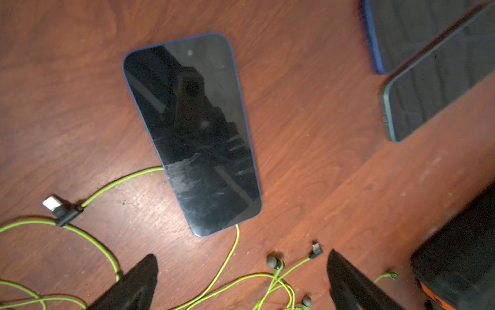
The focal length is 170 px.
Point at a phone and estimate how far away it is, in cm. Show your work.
Position in the image: (181, 74)
Edges: (173, 41), (217, 231)
Size in the image = √((217 - 173)² + (231 - 41)²) = 195 px
True size ≈ 15.8 cm
Depth = focal length × true size / size in the image = 170 × 15.8 / 195 = 13.8 cm
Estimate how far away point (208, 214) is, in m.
0.17
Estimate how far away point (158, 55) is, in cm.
12.0
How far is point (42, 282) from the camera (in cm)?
14.4
